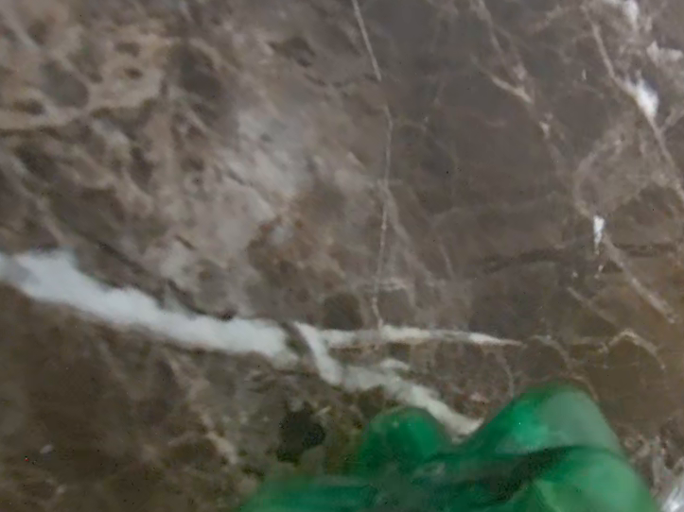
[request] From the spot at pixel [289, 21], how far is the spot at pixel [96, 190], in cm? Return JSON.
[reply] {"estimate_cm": 4.0}
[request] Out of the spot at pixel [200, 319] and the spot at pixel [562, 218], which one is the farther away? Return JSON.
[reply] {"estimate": "spot at pixel [562, 218]"}
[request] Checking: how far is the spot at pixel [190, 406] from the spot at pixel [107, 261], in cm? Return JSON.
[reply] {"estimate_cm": 2.3}
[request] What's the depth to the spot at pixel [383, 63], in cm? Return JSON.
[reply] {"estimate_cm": 11.9}
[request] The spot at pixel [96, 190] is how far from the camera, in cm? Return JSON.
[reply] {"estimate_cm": 9.9}
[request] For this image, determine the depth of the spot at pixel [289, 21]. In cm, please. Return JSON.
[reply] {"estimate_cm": 11.3}
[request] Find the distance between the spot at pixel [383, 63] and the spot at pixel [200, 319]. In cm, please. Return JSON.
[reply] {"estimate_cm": 5.3}
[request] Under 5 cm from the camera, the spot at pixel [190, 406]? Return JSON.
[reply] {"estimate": false}
